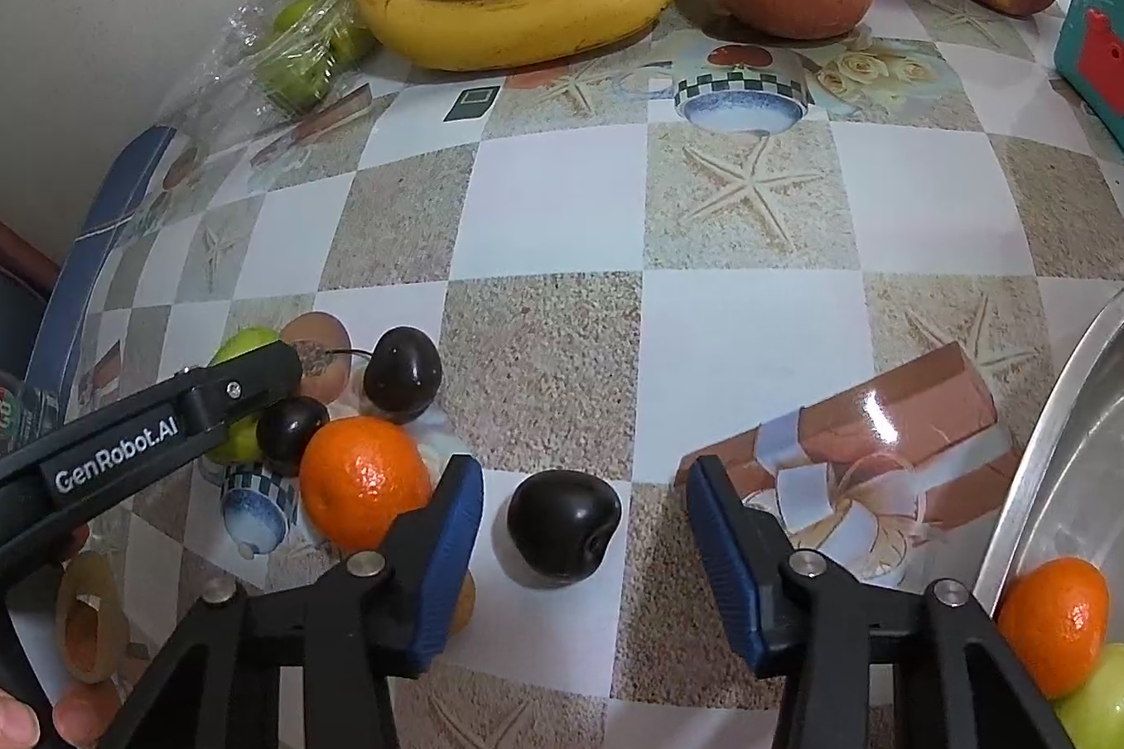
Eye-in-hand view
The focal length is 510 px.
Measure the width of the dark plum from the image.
about 2.6 centimetres

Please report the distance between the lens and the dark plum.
about 11.1 centimetres

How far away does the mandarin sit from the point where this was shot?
about 11.9 centimetres

